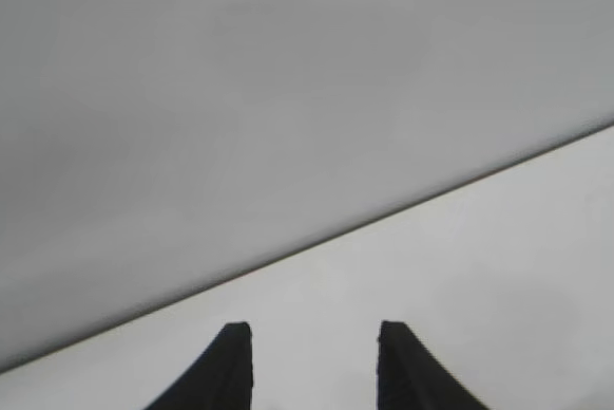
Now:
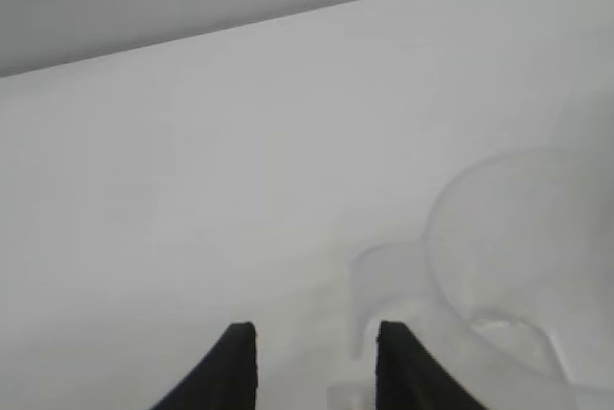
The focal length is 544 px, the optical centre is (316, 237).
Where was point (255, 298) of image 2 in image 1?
out of view
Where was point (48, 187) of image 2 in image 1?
out of view
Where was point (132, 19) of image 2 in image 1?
out of view
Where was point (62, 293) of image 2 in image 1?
out of view
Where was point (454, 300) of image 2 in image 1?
out of view
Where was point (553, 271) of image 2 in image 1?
out of view
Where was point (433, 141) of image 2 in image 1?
out of view
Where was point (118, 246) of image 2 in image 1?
out of view
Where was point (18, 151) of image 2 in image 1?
out of view
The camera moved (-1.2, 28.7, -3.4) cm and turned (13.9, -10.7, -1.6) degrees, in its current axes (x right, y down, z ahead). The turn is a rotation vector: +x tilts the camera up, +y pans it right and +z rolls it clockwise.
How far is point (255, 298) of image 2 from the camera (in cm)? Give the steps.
Match in image 1: out of view, so can't triangulate
Depth by eye ≈ 22.4 cm
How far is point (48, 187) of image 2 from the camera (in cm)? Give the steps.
Match in image 1: out of view, so can't triangulate
Depth by eye ≈ 27.8 cm
